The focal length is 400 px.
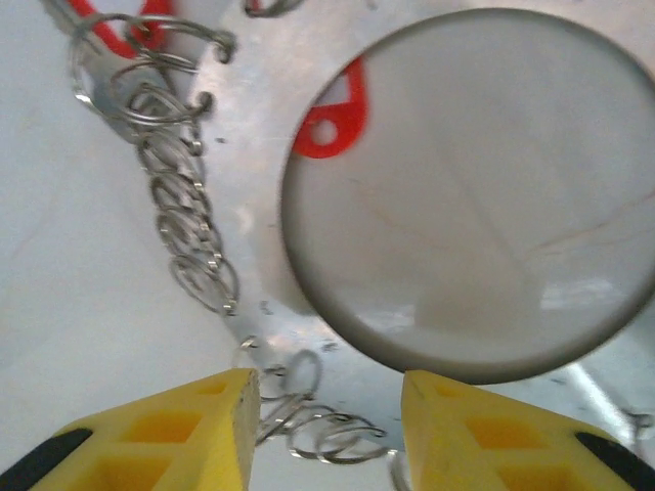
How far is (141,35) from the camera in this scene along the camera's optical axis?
0.096m

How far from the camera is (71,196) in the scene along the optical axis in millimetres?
126

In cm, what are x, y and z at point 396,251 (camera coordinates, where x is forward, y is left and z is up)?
(10.3, -1.8, -0.1)

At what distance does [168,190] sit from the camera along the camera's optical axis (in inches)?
4.51

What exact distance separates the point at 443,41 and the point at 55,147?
0.114m

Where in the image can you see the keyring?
[256, 132]

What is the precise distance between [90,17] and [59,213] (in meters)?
0.061

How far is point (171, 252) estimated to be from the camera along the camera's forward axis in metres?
0.123

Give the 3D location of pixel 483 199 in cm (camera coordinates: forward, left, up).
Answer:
(9.3, -3.7, 1.1)

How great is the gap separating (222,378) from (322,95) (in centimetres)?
6.7

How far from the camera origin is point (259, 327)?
0.122 metres

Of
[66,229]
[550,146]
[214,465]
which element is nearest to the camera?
[214,465]

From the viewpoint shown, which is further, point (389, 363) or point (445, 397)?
point (389, 363)

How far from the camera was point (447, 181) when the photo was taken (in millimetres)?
94

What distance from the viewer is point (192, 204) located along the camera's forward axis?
0.113 meters

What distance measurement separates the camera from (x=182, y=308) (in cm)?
12.9

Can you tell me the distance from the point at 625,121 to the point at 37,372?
211mm

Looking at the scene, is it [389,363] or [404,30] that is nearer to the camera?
[404,30]
